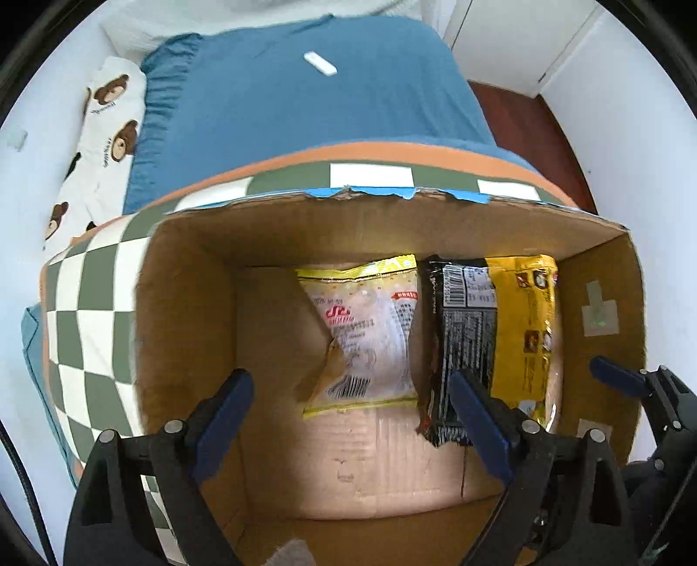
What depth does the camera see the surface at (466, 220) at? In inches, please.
I'd say 5.7 inches.
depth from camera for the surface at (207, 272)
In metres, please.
Depth: 0.175 metres.
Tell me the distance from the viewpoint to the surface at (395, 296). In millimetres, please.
Approximately 179 millimetres.
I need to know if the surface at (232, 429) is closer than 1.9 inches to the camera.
no
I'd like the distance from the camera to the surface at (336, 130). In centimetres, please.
68.5 centimetres.
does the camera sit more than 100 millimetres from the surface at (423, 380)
yes
